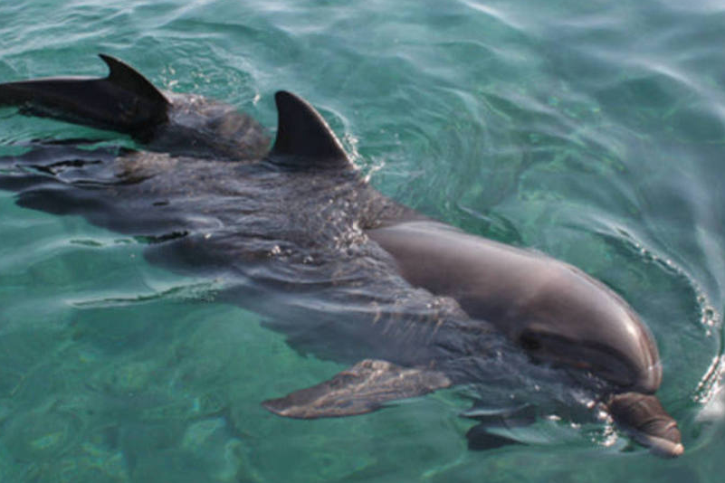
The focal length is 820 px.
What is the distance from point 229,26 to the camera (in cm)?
1150

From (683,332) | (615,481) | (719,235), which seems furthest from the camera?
(719,235)

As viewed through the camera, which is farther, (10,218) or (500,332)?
(10,218)

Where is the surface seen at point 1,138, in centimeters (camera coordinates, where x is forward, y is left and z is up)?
(862, 384, 109)

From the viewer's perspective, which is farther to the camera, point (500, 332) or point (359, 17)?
point (359, 17)

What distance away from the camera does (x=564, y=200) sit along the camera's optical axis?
784 cm

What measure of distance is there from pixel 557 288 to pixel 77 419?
3397 millimetres

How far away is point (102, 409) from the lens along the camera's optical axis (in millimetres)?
5531

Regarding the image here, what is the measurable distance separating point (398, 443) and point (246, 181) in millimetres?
3147

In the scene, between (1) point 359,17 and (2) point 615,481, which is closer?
(2) point 615,481

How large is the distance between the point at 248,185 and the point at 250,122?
5.08 ft

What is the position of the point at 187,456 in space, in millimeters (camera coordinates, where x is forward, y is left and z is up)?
(5243, 1122, -1380)

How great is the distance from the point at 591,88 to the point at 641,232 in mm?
3048

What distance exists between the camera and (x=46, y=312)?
6.36 m

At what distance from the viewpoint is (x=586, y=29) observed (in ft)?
36.8

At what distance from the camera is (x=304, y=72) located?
10346mm

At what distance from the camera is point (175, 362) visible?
595 cm

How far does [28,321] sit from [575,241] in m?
4.58

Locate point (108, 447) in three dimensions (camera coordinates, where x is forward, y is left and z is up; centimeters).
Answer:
(526, 164, -133)

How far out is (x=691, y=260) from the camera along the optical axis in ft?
22.6

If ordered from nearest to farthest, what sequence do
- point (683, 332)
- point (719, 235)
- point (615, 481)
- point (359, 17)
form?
1. point (615, 481)
2. point (683, 332)
3. point (719, 235)
4. point (359, 17)

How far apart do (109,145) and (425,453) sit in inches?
193

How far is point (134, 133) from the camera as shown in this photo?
834cm
